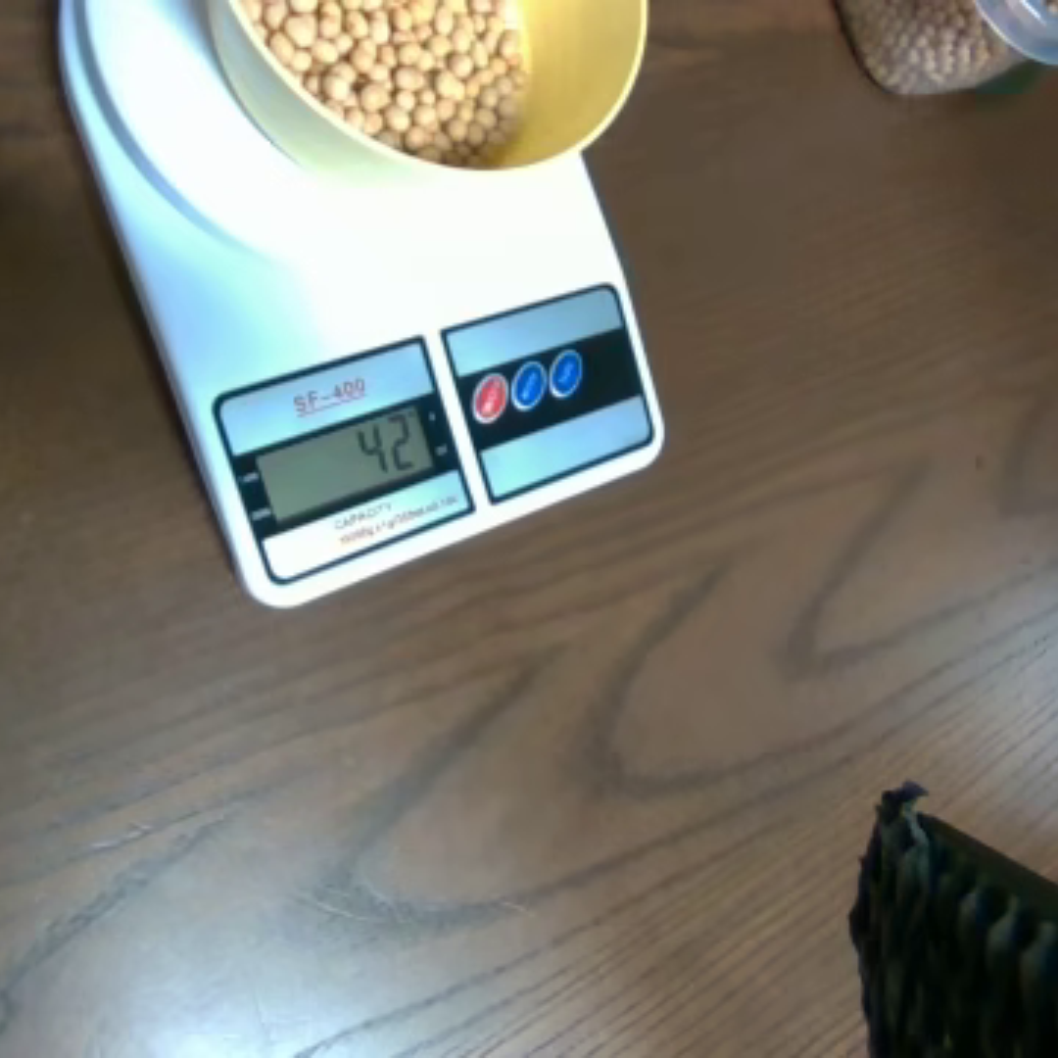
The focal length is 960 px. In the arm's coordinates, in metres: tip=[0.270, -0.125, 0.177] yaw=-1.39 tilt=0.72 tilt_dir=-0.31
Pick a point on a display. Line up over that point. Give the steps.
Display: at (368, 454)
Going straight down, the gripper lands at: (158, 748)
Gap right in the picture ≈ 0.052 m
Gap up in the picture ≈ 0.084 m
Picture right, in the arm's axes = (cos(yaw), sin(yaw)) = (cos(-1.39), sin(-1.39)) = (0.180, -0.984)
Picture up, in the arm's axes = (-sin(yaw), cos(yaw)) = (0.984, 0.180)
Move = gap right × picture right + gap up × picture up = 0.052 × (0.180, -0.984) + 0.084 × (0.984, 0.180) = (0.092, -0.036) m
Goal = tip + move = (0.270, -0.125) + (0.092, -0.036) = (0.362, -0.161) m
Distance to move = √(0.092² + (-0.036)²) = 0.099 m
Lined up before the move (within 0.02 m)? 0.099 ≥ 0.02, so no
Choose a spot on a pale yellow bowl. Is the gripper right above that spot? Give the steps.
Pale yellow bowl: at (342, 151)
Going straight down, the gripper lands at: (158, 748)
Gap right in the picture ≈ 0.023 m
Gap up in the picture ≈ 0.141 m
Picture right, in the arm's axes = (cos(yaw), sin(yaw)) = (cos(-1.39), sin(-1.39)) = (0.180, -0.984)
Picture up, in the arm's axes = (-sin(yaw), cos(yaw)) = (0.984, 0.180)
Move = gap right × picture right + gap up × picture up = 0.023 × (0.180, -0.984) + 0.141 × (0.984, 0.180) = (0.143, 0.003) m
Goal = tip + move = (0.270, -0.125) + (0.143, 0.003) = (0.413, -0.122) m
Distance to move = √(0.143² + 0.003²) = 0.143 m
Lined up (within 0.02 m)? 0.143 ≥ 0.02, so no
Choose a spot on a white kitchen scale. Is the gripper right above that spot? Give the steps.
White kitchen scale: at (395, 327)
Going straight down, the gripper lands at: (158, 748)
Gap right in the picture ≈ 0.058 m
Gap up in the picture ≈ 0.122 m
Picture right, in the arm's axes = (cos(yaw), sin(yaw)) = (cos(-1.39), sin(-1.39)) = (0.180, -0.984)
Picture up, in the arm's axes = (-sin(yaw), cos(yaw)) = (0.984, 0.180)
Move = gap right × picture right + gap up × picture up = 0.058 × (0.180, -0.984) + 0.122 × (0.984, 0.180) = (0.130, -0.035) m
Goal = tip + move = (0.270, -0.125) + (0.130, -0.035) = (0.400, -0.160) m
Distance to move = √(0.130² + (-0.035)²) = 0.135 m
Lined up (within 0.02 m)? 0.135 ≥ 0.02, so no
